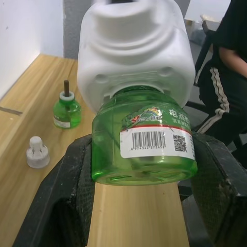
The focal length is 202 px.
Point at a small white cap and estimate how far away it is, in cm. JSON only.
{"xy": [37, 152], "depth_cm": 23.3}
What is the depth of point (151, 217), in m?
0.24
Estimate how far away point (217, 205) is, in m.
0.07
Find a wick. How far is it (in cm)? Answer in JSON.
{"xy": [66, 87], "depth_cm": 28.6}
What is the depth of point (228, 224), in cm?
6.2
